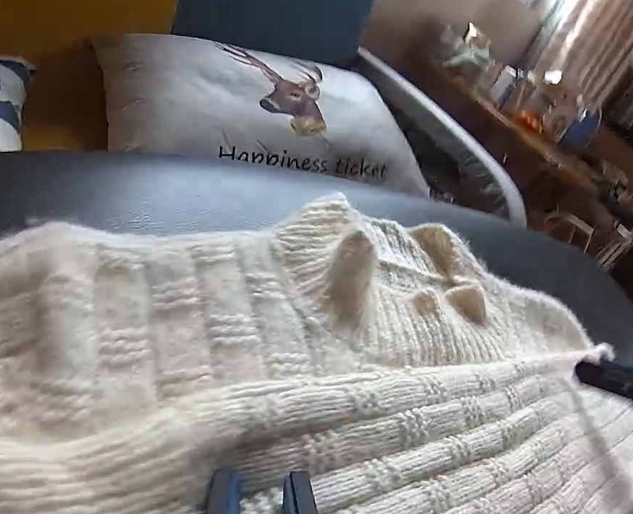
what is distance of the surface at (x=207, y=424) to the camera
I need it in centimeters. Roughly 11.2 centimeters.
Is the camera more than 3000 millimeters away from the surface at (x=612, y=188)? No.
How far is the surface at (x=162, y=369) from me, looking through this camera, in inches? Roughly 4.9 inches.
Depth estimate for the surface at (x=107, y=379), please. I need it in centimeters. Roughly 11.4 centimeters.
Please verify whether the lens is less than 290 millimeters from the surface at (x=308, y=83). No.
